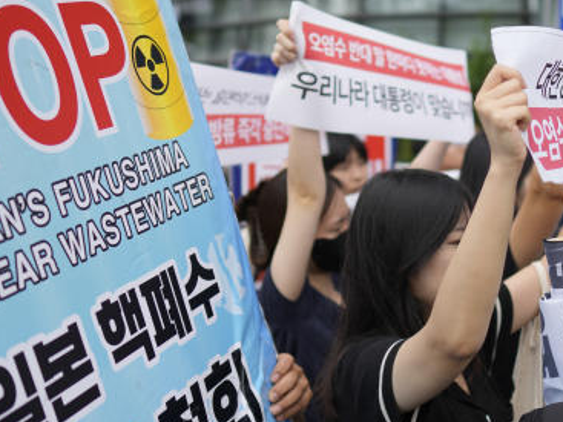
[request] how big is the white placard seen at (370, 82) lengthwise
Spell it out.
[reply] forty-one centimetres
